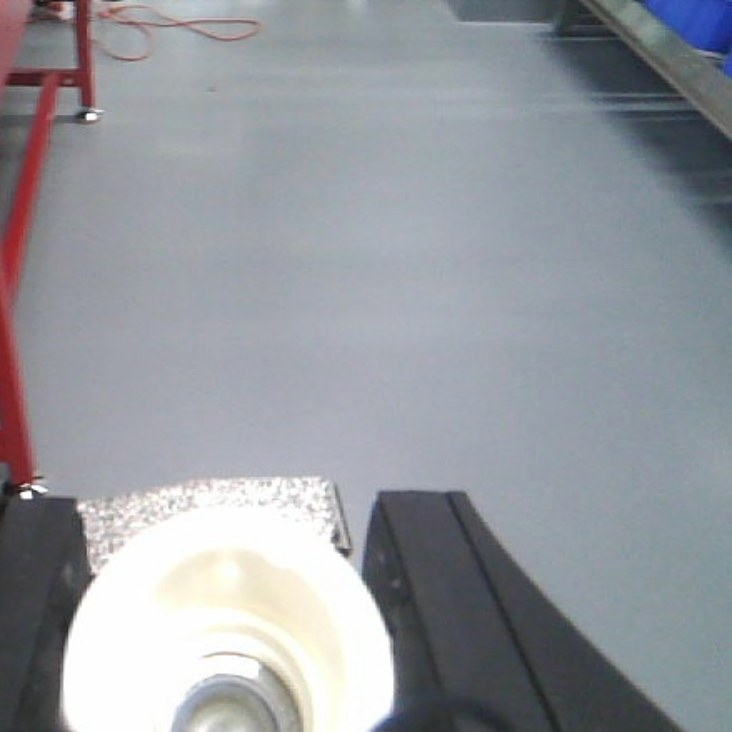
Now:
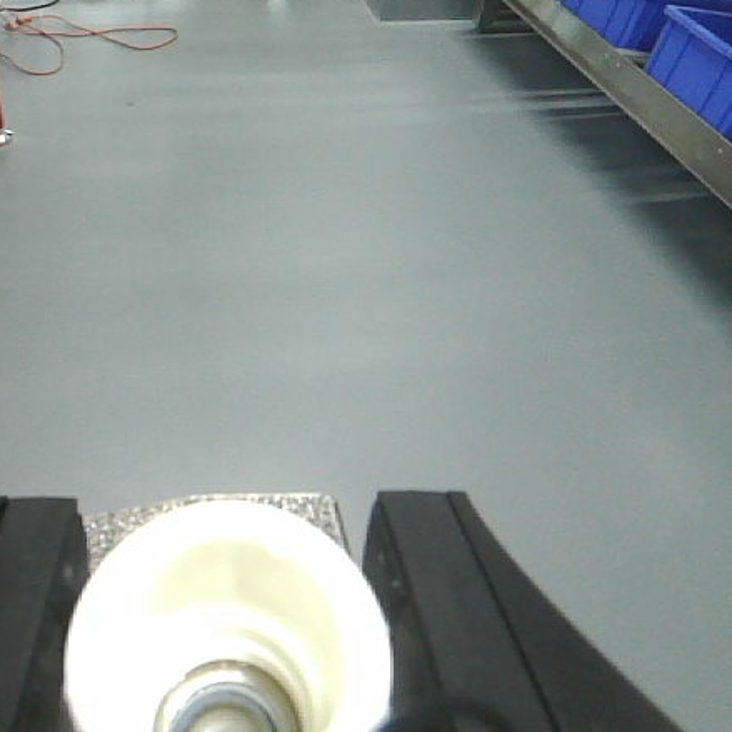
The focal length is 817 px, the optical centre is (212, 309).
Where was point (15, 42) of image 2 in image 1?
[106, 29]
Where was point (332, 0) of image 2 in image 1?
[412, 0]
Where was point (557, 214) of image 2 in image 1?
[628, 211]
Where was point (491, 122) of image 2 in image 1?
[565, 121]
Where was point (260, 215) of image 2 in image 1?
[334, 198]
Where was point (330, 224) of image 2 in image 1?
[401, 209]
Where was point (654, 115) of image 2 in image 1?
[730, 116]
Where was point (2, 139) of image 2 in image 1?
[91, 117]
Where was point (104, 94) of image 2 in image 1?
[188, 80]
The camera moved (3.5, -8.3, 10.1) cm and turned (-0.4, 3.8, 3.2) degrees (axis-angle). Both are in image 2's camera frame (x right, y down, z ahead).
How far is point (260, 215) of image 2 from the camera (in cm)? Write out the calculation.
Match in image 1: (334, 198)
Lens distortion: small
With the camera's turn undone = (334, 198) rotated by (0.4, -3.8, -3.2) degrees = (273, 188)
Parallax in y = 188 - 215 = -27 px
Pixels from centre = 188 - 309 = -121 px
Depth = (focal length × move down - pixels from centre × move ahead) / parallax = (817 × (-8.3) - (-121) × 10.1) / (-27) = (-6781.1 - (-1222.1)) / (-27) = -5559 / (-27) = 205.9 cm
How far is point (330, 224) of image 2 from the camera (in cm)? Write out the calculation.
Match in image 1: (401, 209)
Lens distortion: small
With the camera's turn undone = (401, 209) rotated by (0.4, -3.8, -3.2) degrees = (339, 196)
Parallax in y = 196 - 224 = -28 px
Pixels from centre = 196 - 309 = -113 px
Depth = (focal length × move down - pixels from centre × move ahead) / parallax = (817 × (-8.3) - (-113) × 10.1) / (-28) = (-6781.1 - (-1141.3)) / (-28) = -5639.8 / (-28) = 201.4 cm
